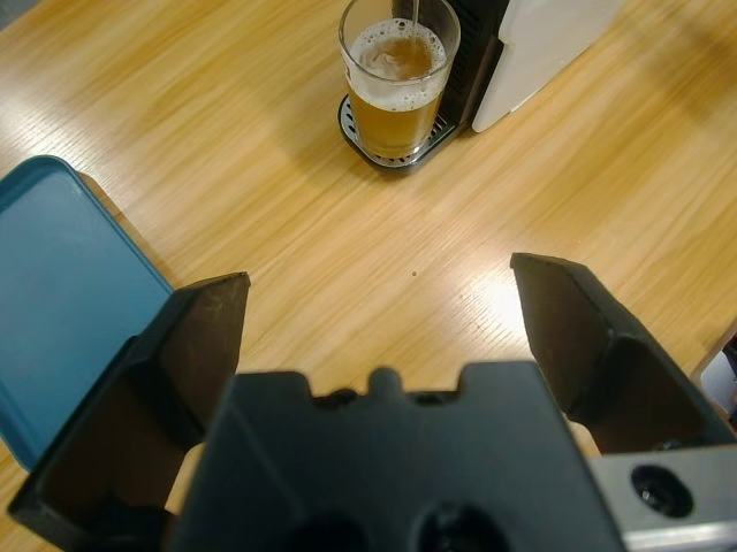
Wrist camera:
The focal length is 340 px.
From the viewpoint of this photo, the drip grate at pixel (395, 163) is 280 mm away.
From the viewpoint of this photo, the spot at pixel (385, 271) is 291 mm away.
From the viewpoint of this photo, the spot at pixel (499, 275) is 293 mm away.
